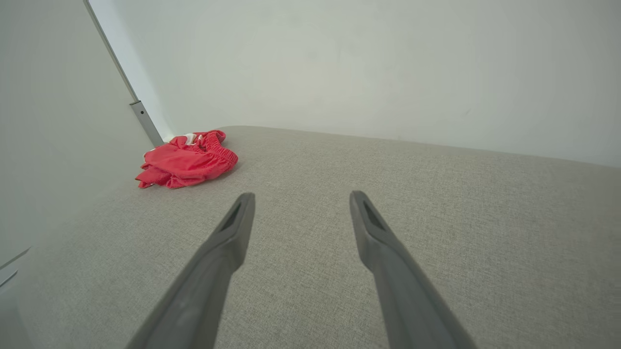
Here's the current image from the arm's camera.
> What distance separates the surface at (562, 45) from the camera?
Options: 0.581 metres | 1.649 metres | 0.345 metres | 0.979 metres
0.345 metres
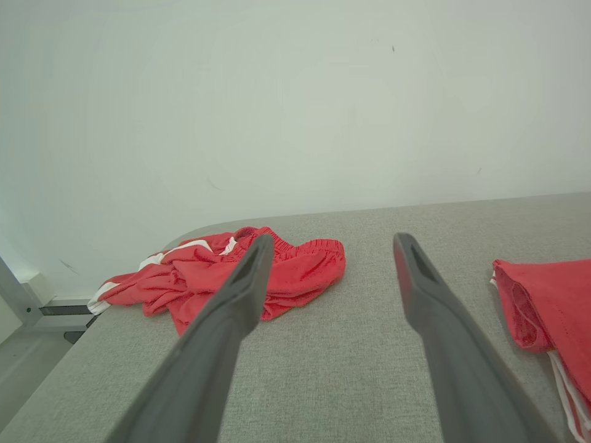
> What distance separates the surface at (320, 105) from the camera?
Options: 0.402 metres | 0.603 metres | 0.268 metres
0.603 metres
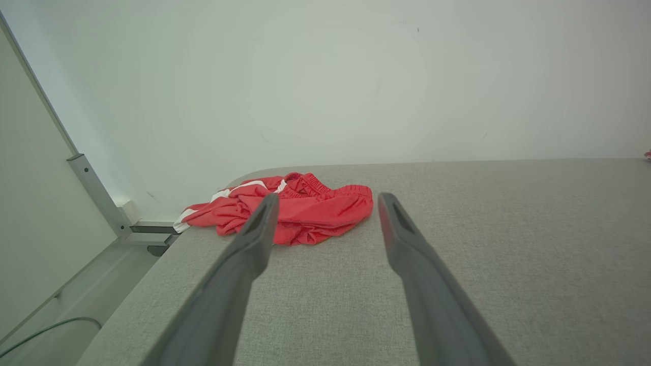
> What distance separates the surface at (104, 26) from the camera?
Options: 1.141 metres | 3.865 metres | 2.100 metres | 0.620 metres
0.620 metres
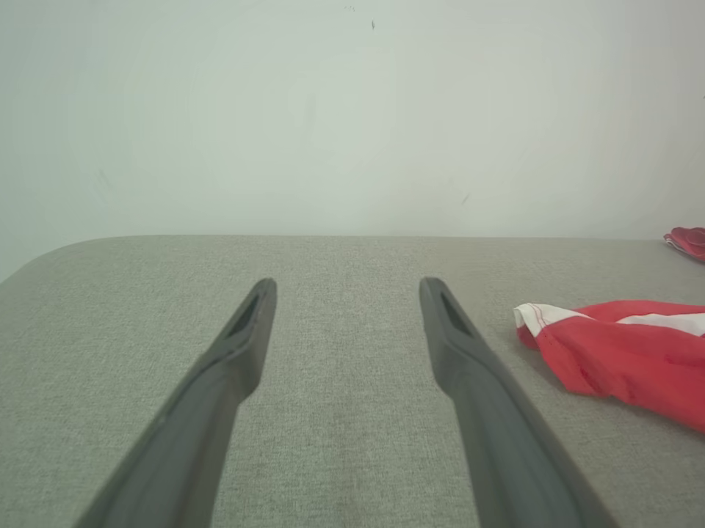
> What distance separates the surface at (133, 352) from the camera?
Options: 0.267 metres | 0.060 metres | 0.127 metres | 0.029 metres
0.267 metres
